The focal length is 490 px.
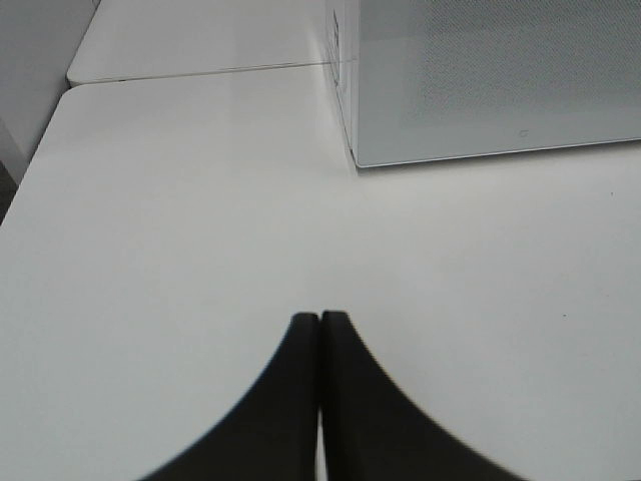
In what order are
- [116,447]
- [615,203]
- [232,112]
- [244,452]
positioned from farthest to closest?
[232,112] → [615,203] → [116,447] → [244,452]

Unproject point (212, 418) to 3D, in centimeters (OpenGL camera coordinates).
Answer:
(-7.0, -13.2, -33.0)

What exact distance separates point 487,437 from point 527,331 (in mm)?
85

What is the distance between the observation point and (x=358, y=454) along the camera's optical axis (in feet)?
0.211

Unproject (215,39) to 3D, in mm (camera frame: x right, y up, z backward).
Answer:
(-139, 242, -672)

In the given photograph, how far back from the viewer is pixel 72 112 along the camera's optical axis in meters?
0.578

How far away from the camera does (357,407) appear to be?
0.254 ft

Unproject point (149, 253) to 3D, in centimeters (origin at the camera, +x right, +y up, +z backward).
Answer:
(-14.6, -3.0, -42.9)

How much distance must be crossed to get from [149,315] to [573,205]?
0.367 metres

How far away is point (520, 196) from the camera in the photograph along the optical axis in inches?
17.57

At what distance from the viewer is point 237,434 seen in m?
0.069

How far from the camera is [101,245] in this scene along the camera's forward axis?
440 mm

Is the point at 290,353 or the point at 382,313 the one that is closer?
the point at 290,353

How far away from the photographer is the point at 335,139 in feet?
1.700

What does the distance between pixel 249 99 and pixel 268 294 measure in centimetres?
27.3

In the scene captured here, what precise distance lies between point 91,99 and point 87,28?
0.598ft

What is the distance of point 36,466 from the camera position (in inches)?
12.41

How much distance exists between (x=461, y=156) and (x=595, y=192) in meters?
0.119

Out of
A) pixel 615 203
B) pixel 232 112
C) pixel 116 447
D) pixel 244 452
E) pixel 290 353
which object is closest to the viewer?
pixel 244 452

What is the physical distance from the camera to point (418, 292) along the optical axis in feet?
1.268

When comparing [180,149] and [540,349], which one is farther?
[180,149]

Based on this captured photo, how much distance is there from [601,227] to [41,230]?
49.1 cm

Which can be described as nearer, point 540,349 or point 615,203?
point 540,349
